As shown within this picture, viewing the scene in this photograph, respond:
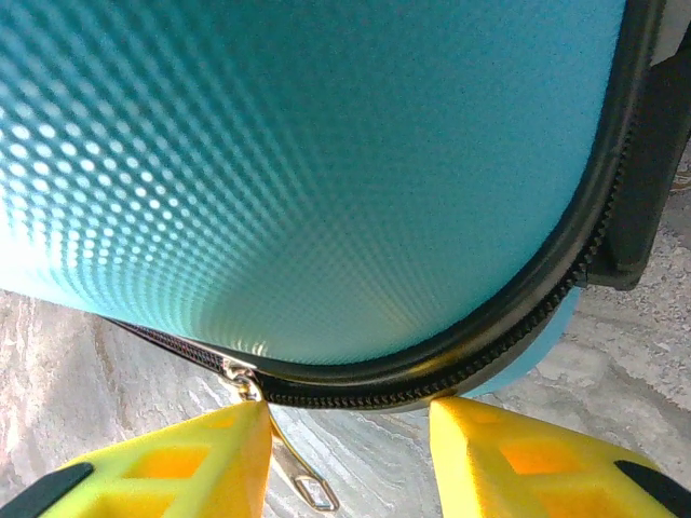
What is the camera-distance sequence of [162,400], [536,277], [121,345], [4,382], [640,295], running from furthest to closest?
[4,382], [121,345], [162,400], [640,295], [536,277]

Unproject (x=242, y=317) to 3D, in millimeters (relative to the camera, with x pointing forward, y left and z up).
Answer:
(66, 16, -9)

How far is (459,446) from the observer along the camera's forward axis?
0.073 m

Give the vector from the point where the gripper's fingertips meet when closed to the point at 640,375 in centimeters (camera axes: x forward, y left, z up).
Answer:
(5.0, -10.0, -0.4)

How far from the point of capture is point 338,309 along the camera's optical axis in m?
0.066

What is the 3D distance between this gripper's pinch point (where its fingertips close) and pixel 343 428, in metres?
0.112

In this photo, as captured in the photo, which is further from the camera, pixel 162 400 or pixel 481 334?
pixel 162 400

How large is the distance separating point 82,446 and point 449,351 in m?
0.327

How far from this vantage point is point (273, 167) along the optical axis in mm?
45

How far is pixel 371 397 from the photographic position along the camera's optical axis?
84mm

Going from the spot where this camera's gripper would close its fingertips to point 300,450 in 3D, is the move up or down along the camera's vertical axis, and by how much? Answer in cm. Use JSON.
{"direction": "down", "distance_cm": 5.8}

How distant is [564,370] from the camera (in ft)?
0.513

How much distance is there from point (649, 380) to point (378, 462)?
0.356 feet

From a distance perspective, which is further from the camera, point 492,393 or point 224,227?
point 492,393

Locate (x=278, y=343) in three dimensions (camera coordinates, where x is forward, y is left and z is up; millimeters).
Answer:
(74, 12, -15)

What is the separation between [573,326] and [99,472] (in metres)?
0.157

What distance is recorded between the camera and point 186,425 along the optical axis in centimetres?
7.8

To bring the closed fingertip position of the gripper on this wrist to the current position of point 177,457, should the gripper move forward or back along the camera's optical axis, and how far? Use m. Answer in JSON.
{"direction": "back", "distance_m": 0.021}

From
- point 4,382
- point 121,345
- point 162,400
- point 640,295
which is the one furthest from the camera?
point 4,382

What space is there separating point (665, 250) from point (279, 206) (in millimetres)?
161

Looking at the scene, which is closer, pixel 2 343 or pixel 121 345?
pixel 121 345

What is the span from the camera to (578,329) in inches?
6.23

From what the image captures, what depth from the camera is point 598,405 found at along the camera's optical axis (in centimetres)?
14.7

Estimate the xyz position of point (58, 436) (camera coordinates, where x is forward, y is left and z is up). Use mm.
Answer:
(320, 221, -136)

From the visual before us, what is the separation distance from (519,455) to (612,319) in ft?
0.351

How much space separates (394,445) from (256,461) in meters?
0.113

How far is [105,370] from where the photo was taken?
317 mm
